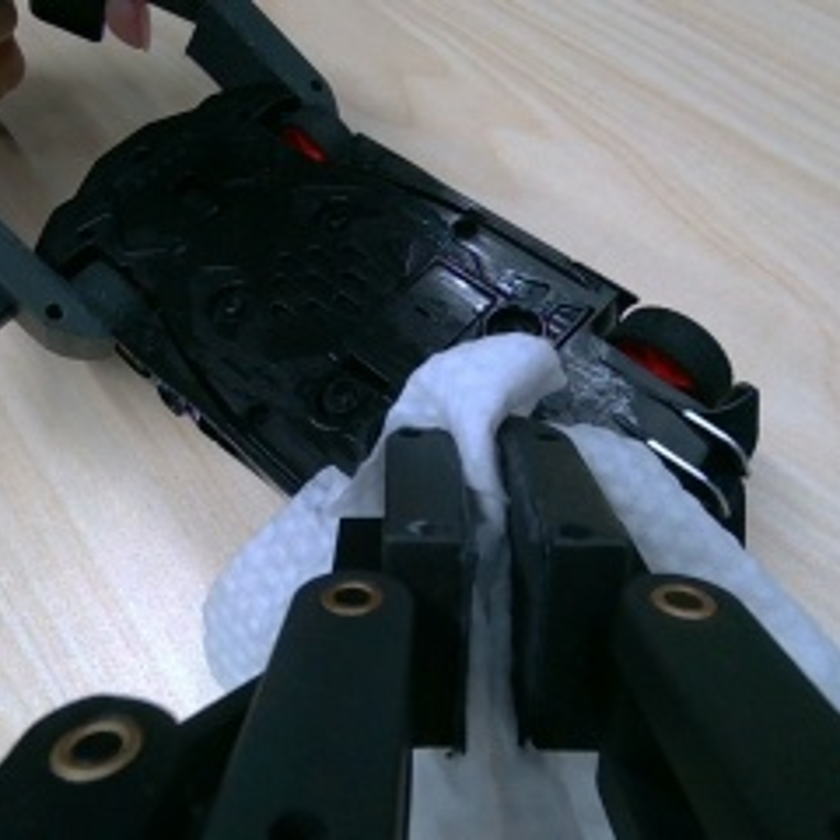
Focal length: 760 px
Operator: For a person standing where the camera is and facing the same way, which hand, right or left, is nearer to the wheel?
(A) right
(B) left
Robot: (A)
Operator: If you faced the camera, which of your ears, left or right, would be nearer to the wheel?
(A) right
(B) left
Robot: (B)
